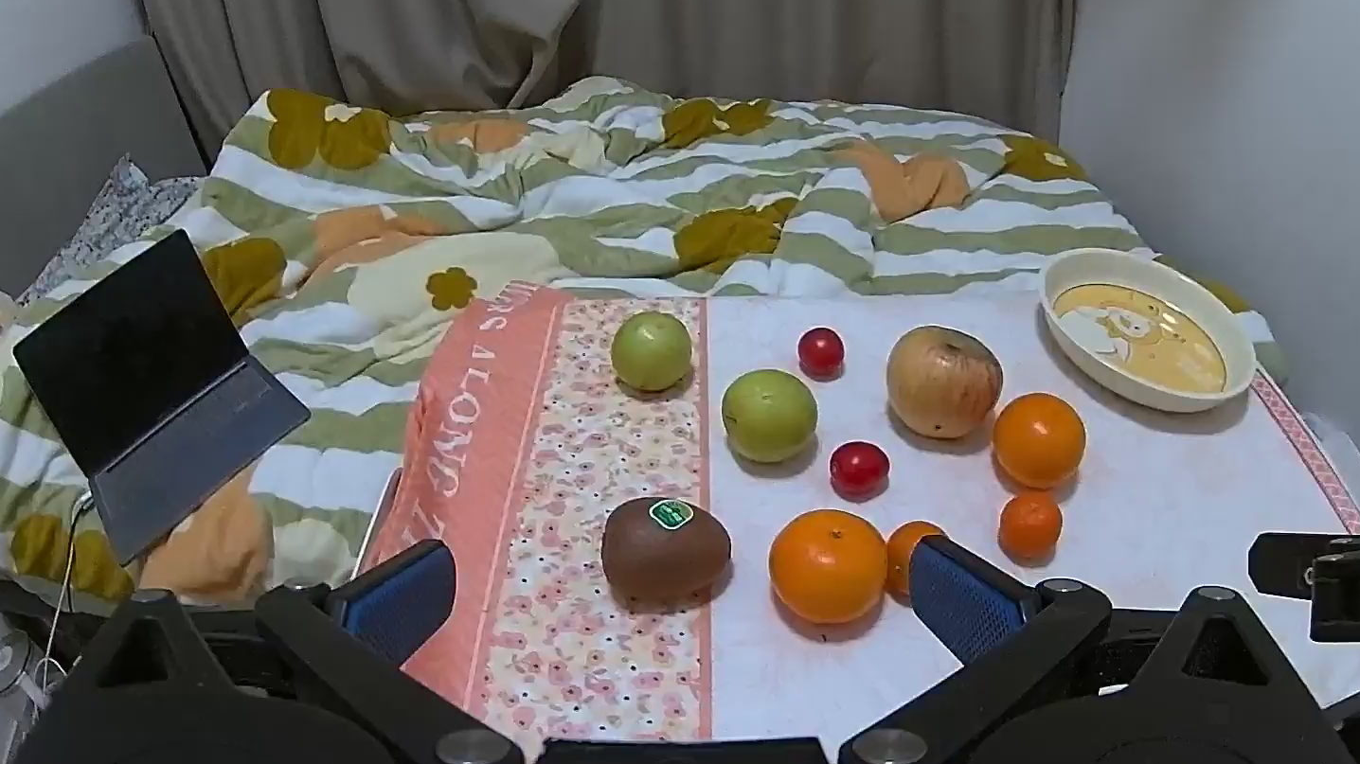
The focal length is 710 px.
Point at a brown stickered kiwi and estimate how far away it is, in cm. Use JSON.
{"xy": [666, 551], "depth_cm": 32.6}
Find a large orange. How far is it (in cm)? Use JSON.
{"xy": [828, 566], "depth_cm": 30.9}
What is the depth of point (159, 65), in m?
1.194
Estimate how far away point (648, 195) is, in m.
1.024
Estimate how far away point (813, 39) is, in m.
1.430
